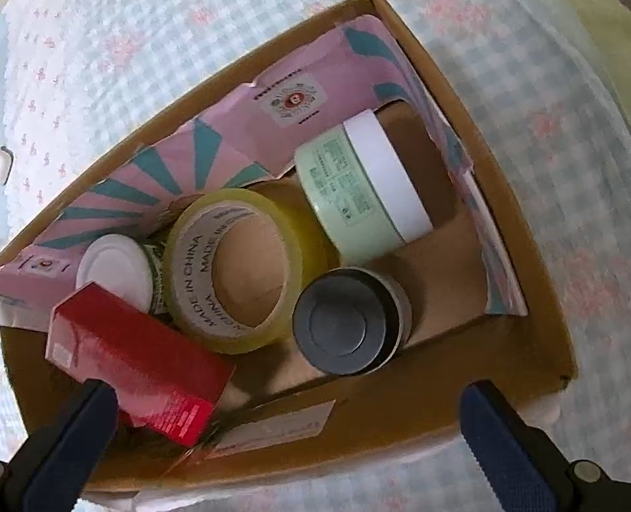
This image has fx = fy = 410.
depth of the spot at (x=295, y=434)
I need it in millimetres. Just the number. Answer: 167
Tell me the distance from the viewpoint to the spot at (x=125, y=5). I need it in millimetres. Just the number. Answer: 310
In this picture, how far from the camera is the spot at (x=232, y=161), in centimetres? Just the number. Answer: 21.2
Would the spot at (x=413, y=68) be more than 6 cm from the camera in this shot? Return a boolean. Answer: True
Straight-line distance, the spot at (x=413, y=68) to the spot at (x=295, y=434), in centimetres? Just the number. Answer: 15.8
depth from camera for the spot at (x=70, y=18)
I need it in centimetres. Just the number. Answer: 34.5
